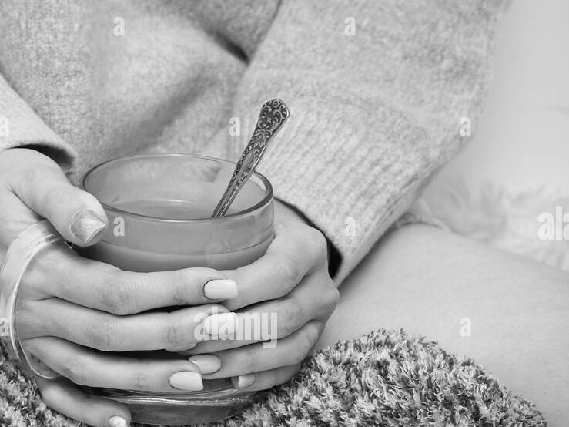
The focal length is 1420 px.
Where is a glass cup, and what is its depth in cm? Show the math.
Location: (179, 242)
Edges: (172, 156), (192, 421)
Apparent size = √((192 - 172)² + (421 - 156)²) = 266 px
True size ≈ 10.8 cm
Depth = focal length × true size / apparent size = 1420 × 10.8 / 266 = 57.7 cm
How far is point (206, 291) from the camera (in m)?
0.550
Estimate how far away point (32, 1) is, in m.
0.669
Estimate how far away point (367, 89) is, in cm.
70.8
